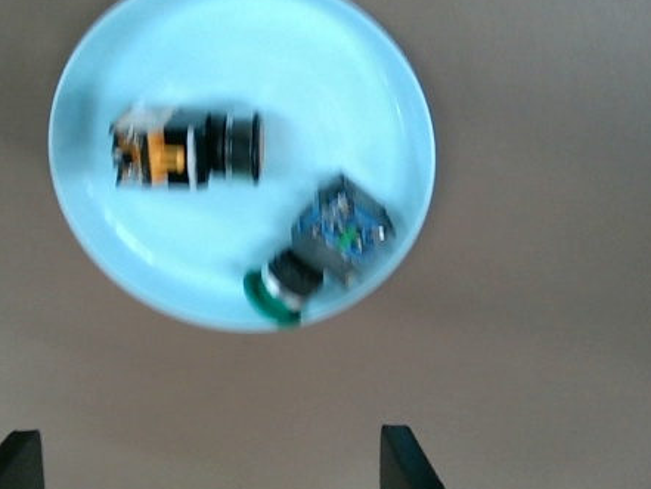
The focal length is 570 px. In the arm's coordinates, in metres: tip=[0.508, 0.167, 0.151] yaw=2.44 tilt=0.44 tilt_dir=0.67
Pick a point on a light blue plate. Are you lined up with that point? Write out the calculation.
Light blue plate: at (244, 39)
Going straight down, the gripper lands at: (257, 194)
Error right in the image ≈ -0.005 m
Error up in the image ≈ 0.078 m
Image right, in the arm's axes = (cos(yaw), sin(yaw)) = (cos(2.44), sin(2.44)) = (-0.764, 0.645)
Image up, in the arm's axes = (-sin(yaw), cos(yaw)) = (-0.645, -0.764)
Move = error right × image right + error up × image up = -0.005 × (-0.764, 0.645) + 0.078 × (-0.645, -0.764) = (-0.046, -0.063) m
Target = tip + move = (0.508, 0.167) + (-0.046, -0.063) = (0.462, 0.104) m
Distance to move = √((-0.046)² + (-0.063)²) = 0.078 m
Lined up (within 0.02 m)? 0.078 ≥ 0.02, so no
